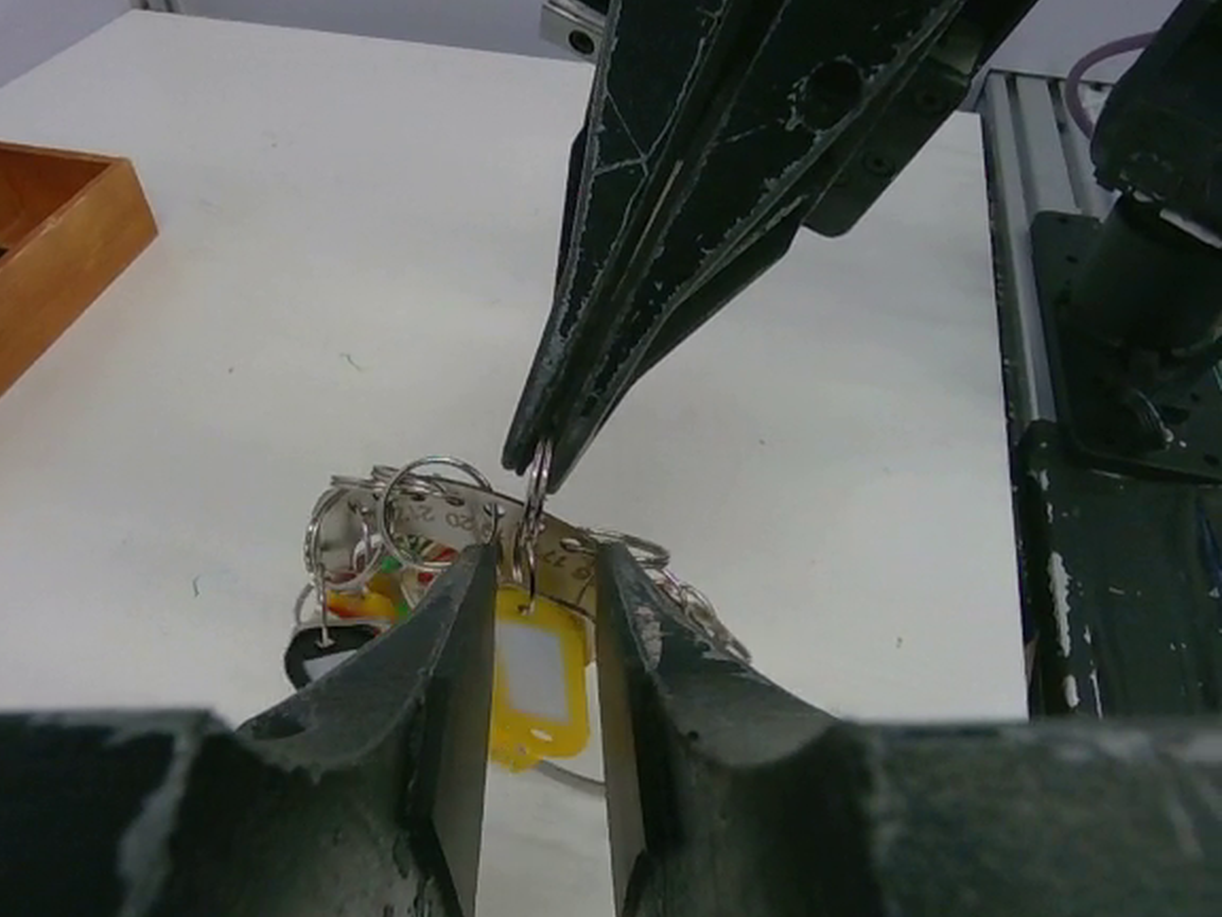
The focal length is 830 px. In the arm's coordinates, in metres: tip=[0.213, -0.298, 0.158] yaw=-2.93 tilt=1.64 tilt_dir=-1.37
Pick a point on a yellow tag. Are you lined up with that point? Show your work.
Yellow tag: pixel (539, 718)
Spot straight below the gripper: (544, 579)
Gap right in the picture ~ -0.002 m
Gap up in the picture ~ -0.014 m
Picture right, in the arm's axes = (cos(yaw), sin(yaw)) = (cos(-2.93), sin(-2.93)) = (-0.978, -0.210)
Picture up, in the arm's axes = (-sin(yaw), cos(yaw)) = (0.210, -0.978)
Move = gap right * picture right + gap up * picture up = -0.002 * (-0.978, -0.210) + (-0.014) * (0.210, -0.978) = (-0.001, 0.014) m
Target = tip + move = (0.213, -0.298) + (-0.001, 0.014) = (0.212, -0.284) m
Distance to move = sqrt((-0.001)**2 + 0.014**2) = 0.014 m
Lined up (within 0.02 m)? 0.014 < 0.02, so yes
